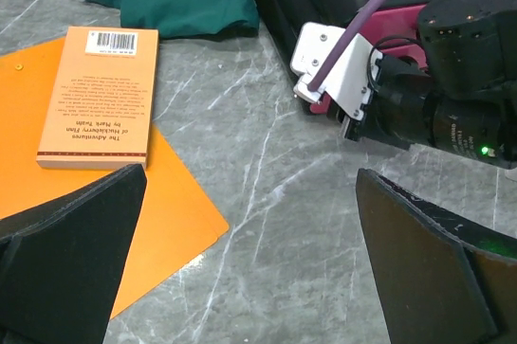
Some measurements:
Question: Determine whether the orange cover at x=100, y=107 is narrower than 19 cm.
Answer: yes

Question: Say the depth of the orange cover at x=100, y=107. Give it in cm.
Answer: 40.2 cm

